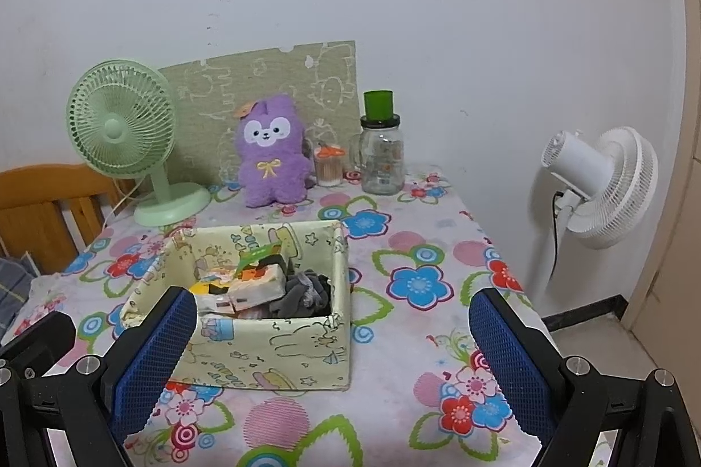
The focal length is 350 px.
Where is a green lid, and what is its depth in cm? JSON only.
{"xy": [380, 110], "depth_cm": 58.8}
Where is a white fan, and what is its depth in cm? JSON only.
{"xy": [611, 179], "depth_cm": 56.2}
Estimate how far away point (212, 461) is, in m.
0.216
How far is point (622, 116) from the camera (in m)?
0.717
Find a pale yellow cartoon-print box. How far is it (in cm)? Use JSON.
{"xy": [244, 354], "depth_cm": 25.6}
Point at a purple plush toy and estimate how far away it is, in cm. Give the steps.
Position in the image: (276, 169)
Edge pixels: (239, 153), (302, 147)
Apparent span = sqrt((302 - 239)^2 + (153 - 147)^2) = 63 px
True span ≈ 12.1 cm
Depth = focal length * true span / apparent span = 350 * 12.1 / 63 = 67.2 cm
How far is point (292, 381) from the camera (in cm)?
27.2
